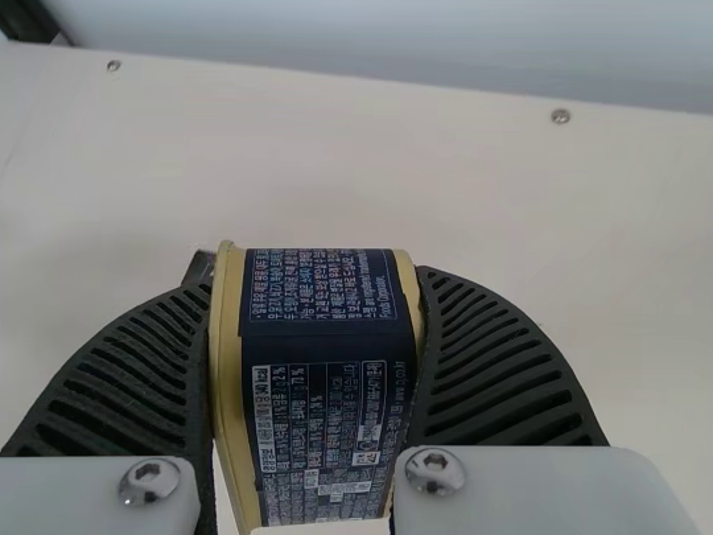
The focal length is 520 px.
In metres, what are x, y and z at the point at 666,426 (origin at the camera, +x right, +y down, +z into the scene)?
(0.184, 0.094, 0.301)

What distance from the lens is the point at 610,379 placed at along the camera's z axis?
12.57 inches

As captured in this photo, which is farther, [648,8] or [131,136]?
[131,136]

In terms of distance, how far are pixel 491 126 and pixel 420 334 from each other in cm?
35.9

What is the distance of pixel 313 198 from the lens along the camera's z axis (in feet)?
1.39

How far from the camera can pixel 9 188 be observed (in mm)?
492

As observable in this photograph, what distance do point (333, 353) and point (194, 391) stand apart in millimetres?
28

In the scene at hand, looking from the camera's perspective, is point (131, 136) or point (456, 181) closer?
point (456, 181)

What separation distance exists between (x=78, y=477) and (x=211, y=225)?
0.39 m

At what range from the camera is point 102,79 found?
0.55m

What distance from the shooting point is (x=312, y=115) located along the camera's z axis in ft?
1.53

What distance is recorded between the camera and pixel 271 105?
1.583 feet

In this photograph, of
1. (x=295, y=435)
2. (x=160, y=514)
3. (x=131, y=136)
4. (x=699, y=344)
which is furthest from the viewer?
(x=131, y=136)

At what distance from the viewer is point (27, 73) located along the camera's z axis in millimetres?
573

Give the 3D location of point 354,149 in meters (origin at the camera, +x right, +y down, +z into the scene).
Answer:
(-0.002, -0.099, 0.441)

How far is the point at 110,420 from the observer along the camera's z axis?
3.03 inches

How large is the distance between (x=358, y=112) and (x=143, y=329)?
391 mm

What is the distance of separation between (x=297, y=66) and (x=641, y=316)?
0.40m

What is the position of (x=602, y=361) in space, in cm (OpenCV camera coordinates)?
(15.6, 5.9, 32.5)

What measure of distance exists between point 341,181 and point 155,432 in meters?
0.36

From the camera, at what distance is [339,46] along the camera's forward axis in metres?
0.51

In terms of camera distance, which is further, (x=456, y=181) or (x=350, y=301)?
(x=456, y=181)

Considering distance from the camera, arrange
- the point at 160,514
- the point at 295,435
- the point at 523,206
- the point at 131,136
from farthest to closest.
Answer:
the point at 131,136 → the point at 523,206 → the point at 295,435 → the point at 160,514
